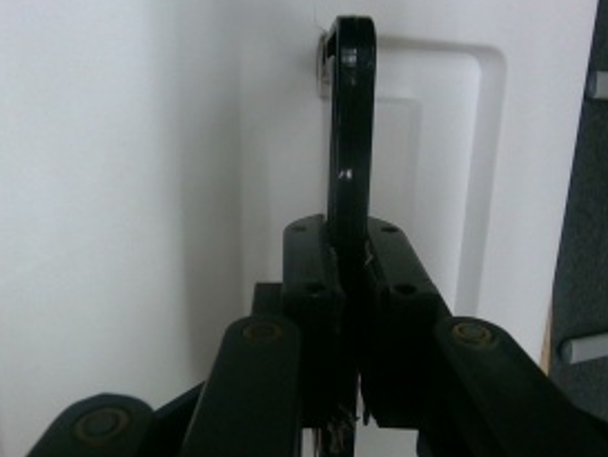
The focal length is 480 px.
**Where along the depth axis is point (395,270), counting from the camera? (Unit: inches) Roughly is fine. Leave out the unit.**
3

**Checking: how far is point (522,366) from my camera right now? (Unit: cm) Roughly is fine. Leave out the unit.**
7

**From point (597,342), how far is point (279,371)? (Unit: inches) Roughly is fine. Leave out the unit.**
63

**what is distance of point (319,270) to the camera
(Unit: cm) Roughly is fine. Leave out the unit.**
9

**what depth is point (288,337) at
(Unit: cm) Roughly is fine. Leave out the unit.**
7

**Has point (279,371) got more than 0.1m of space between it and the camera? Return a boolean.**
False

